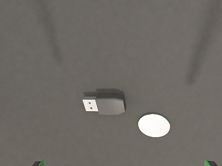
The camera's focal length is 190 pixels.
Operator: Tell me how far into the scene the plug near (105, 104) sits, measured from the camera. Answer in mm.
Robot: 148
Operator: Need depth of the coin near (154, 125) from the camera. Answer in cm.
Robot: 15.7
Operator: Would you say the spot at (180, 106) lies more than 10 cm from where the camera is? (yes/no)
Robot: yes
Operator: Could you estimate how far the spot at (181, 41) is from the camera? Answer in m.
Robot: 0.118
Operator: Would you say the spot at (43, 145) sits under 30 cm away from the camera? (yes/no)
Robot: yes
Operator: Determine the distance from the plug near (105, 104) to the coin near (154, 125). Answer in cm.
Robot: 4.4
